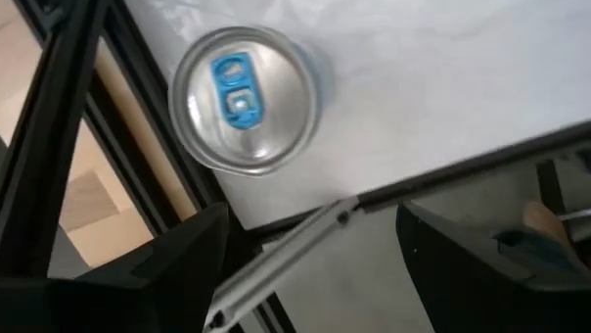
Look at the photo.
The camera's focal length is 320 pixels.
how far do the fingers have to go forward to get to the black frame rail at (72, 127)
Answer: 3.1 inches
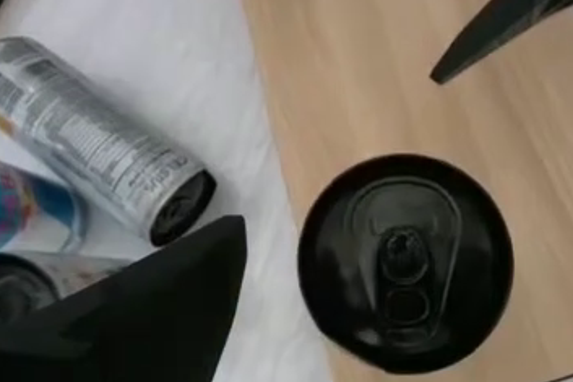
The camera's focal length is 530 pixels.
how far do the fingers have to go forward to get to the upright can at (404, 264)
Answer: 0.6 inches
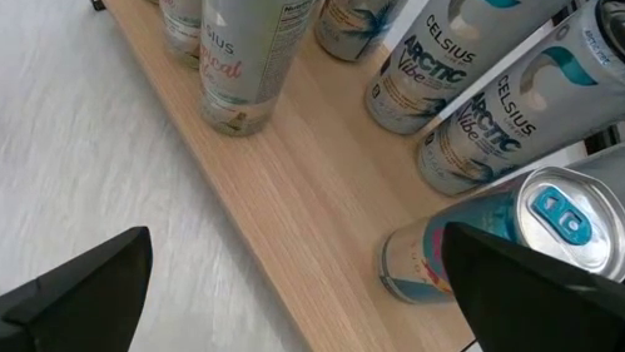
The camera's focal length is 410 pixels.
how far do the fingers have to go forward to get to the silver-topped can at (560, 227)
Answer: 2.0 inches
